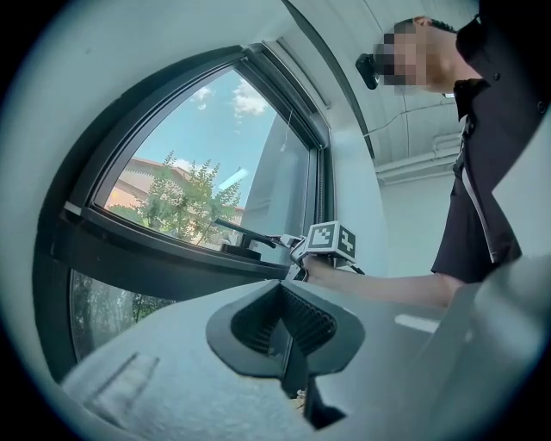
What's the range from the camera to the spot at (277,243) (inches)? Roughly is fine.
15in.
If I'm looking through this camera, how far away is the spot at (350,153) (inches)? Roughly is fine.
27in.
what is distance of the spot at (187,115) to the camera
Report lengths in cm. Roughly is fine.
28cm.
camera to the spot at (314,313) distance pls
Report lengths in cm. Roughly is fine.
7cm.
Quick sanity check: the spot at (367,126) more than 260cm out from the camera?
No.
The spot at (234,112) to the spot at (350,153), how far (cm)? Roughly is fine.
67cm.
